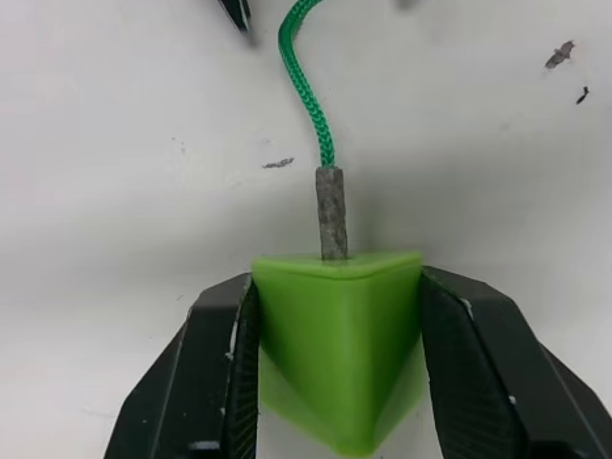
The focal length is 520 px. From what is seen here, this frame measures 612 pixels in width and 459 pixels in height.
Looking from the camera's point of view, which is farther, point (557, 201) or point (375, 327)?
point (557, 201)

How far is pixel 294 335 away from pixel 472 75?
63mm

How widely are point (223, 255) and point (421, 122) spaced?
0.047 metres

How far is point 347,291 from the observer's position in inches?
2.99

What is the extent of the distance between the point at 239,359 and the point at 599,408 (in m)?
0.045

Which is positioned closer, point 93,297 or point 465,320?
point 465,320

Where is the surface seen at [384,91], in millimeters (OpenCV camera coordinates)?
(16, -28, 105)

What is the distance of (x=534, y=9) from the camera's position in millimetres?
107

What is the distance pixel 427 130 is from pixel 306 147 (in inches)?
0.96

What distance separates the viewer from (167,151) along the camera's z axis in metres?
0.104

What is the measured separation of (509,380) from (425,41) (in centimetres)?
7.1

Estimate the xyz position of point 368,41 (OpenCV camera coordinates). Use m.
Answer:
(0.013, -0.038, 0.106)

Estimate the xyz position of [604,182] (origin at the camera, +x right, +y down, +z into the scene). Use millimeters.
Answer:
(59, -9, 103)

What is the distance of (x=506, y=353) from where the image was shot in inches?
2.59

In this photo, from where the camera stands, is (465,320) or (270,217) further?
(270,217)

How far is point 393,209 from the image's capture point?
0.102 m

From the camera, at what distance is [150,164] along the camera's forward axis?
0.104 meters

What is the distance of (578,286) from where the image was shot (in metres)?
0.100

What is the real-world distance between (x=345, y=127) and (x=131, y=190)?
0.147 feet

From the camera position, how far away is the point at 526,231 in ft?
0.334

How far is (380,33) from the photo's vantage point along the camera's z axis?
0.106 metres
